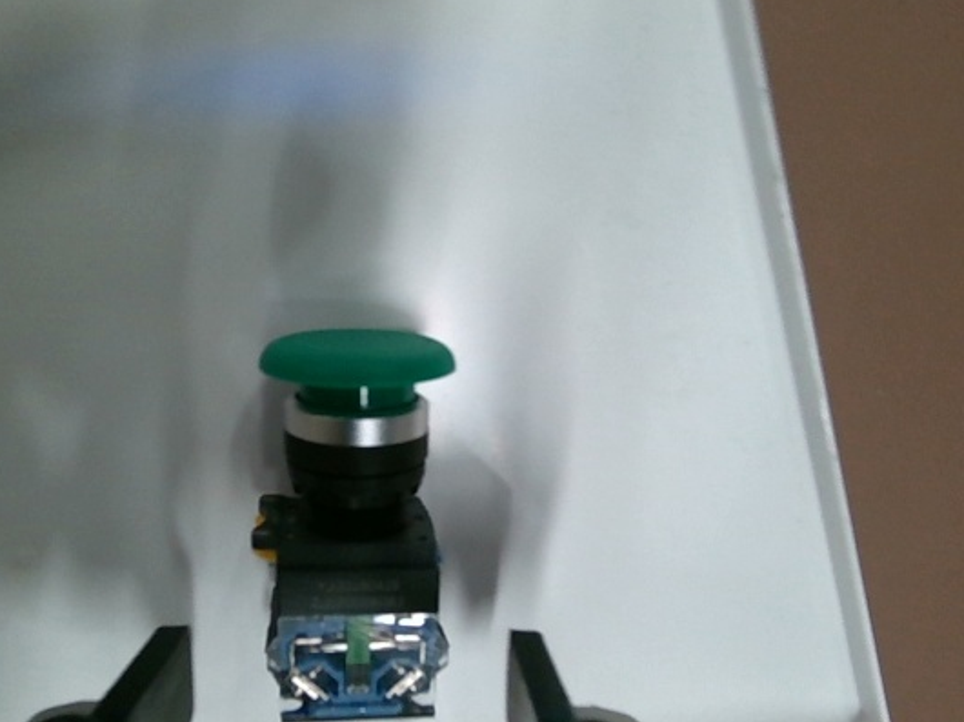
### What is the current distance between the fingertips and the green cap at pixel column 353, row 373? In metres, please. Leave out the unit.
0.071

